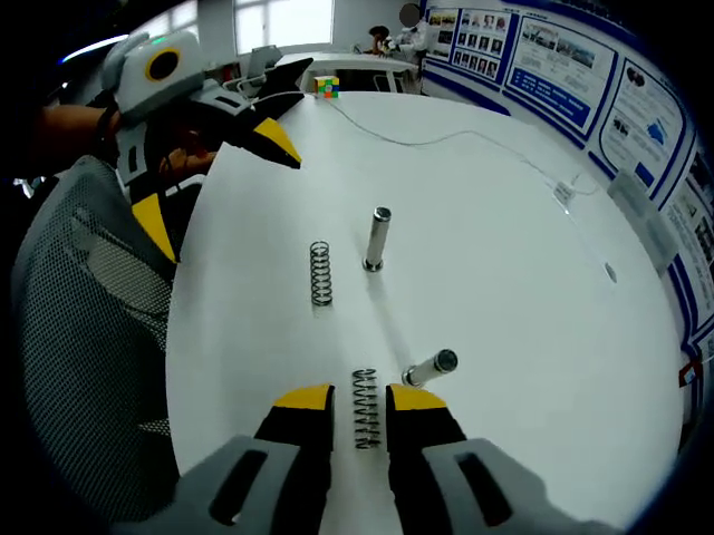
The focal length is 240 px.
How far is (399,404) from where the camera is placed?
0.085 metres

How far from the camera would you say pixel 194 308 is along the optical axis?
15.9 cm

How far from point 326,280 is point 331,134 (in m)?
0.277

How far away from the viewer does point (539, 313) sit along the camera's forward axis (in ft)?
0.583

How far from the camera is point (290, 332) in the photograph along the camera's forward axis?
0.158 meters

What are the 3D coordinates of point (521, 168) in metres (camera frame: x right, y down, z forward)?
(0.311, -0.207, 0.345)

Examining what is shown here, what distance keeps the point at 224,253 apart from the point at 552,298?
332 mm

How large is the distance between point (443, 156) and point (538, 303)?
0.254 meters

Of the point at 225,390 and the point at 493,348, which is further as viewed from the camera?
the point at 493,348

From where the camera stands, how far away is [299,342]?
15.4 centimetres

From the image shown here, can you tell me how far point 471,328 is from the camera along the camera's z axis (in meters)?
0.168

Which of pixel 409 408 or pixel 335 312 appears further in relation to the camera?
pixel 335 312

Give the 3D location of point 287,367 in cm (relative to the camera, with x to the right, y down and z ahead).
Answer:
(-5.0, 6.2, 14.4)

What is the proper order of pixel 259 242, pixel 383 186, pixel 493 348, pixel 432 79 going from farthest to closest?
1. pixel 432 79
2. pixel 383 186
3. pixel 259 242
4. pixel 493 348

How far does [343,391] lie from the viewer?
0.455 ft

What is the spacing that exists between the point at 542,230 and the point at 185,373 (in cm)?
42.0

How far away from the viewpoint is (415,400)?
0.084 meters
